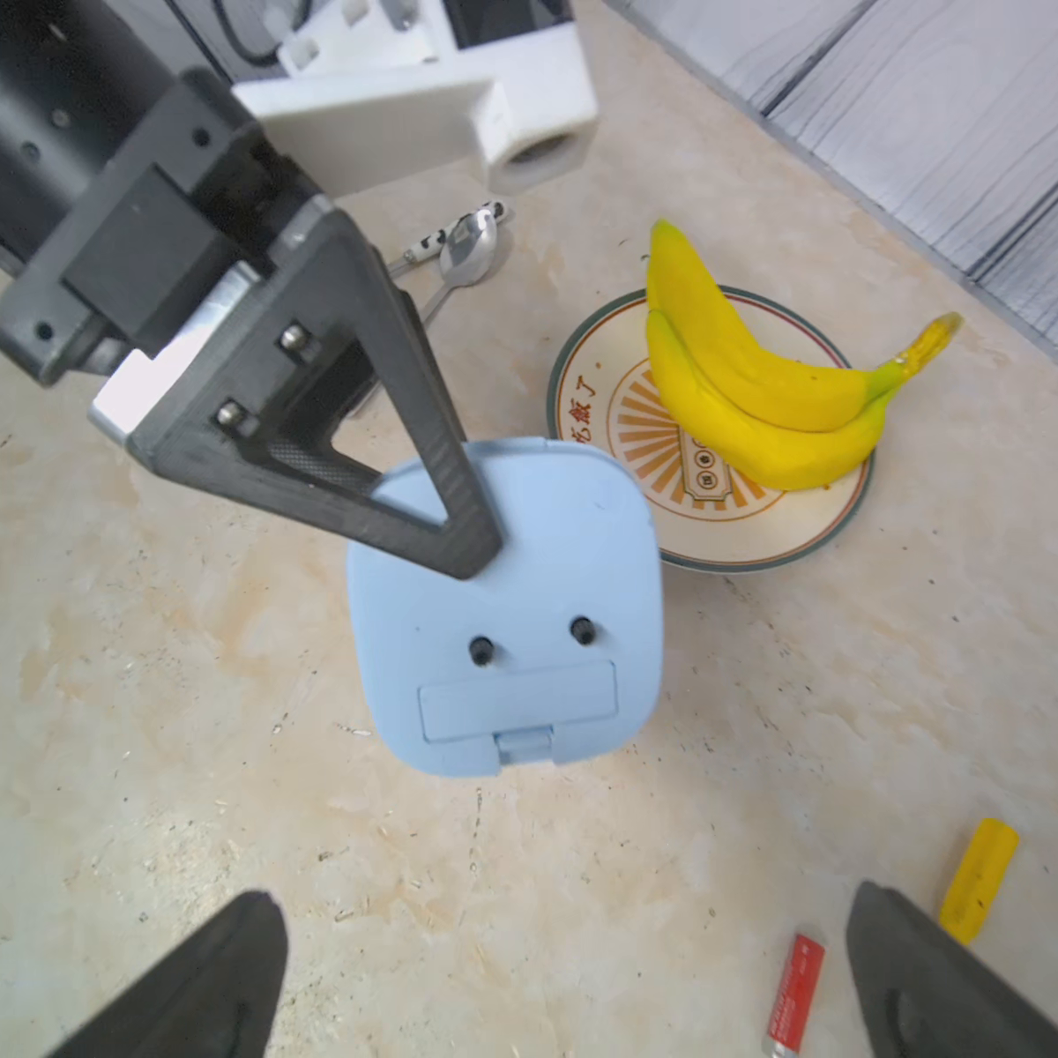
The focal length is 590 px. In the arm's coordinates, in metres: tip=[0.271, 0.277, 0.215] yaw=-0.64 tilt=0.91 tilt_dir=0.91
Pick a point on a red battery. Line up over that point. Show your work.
Red battery: pixel (788, 1019)
Where the gripper would land: (557, 875)
Gap right in the picture ≈ 0.100 m
Gap up in the picture ≈ -0.050 m
Picture right, in the arm's axes = (cos(yaw), sin(yaw)) = (cos(-0.64), sin(-0.64)) = (0.802, -0.597)
Picture up, in the arm's axes = (-sin(yaw), cos(yaw)) = (0.597, 0.802)
Move = gap right × picture right + gap up × picture up = 0.100 × (0.802, -0.597) + (-0.050) × (0.597, 0.802) = (0.050, -0.100) m
Target = tip + move = (0.271, 0.277) + (0.050, -0.100) = (0.321, 0.177) m
Distance to move = √(0.050² + (-0.100)²) = 0.112 m
Lined up before the move (within 0.02 m)? 0.112 ≥ 0.02, so no
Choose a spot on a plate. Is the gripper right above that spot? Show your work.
Plate: pixel (730, 526)
Where the gripper would land: (557, 875)
Gap right in the picture ≈ 0.096 m
Gap up in the picture ≈ 0.169 m
Picture right, in the arm's axes = (cos(yaw), sin(yaw)) = (cos(-0.64), sin(-0.64)) = (0.802, -0.597)
Picture up, in the arm's axes = (-sin(yaw), cos(yaw)) = (0.597, 0.802)
Move = gap right × picture right + gap up × picture up = 0.096 × (0.802, -0.597) + 0.169 × (0.597, 0.802) = (0.178, 0.078) m
Target = tip + move = (0.271, 0.277) + (0.178, 0.078) = (0.449, 0.355) m
Distance to move = √(0.178² + 0.078²) = 0.194 m
Lined up (within 0.02 m)? 0.194 ≥ 0.02, so no
